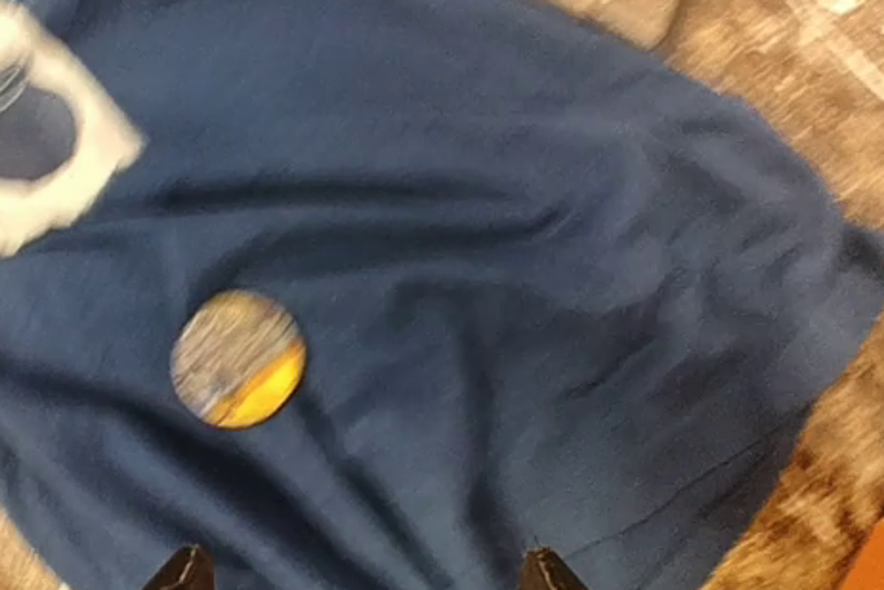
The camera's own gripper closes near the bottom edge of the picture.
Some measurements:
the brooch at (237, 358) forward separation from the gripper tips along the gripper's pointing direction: 123 mm
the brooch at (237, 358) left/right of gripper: left
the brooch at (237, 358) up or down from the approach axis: down
